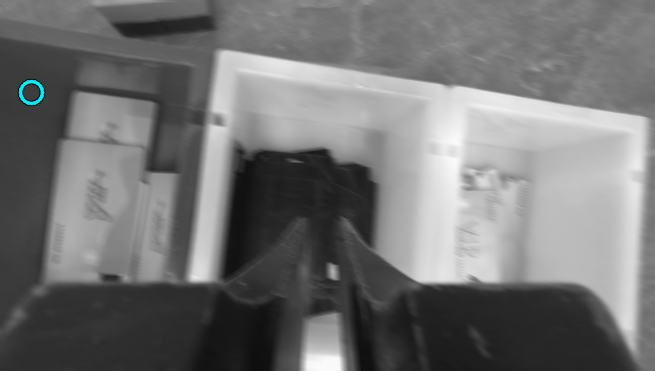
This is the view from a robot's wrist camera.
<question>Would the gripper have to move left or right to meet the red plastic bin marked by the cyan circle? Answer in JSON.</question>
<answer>{"result": "left"}</answer>
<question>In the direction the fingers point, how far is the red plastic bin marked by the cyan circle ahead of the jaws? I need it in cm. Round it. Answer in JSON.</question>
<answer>{"result_cm": 7}</answer>
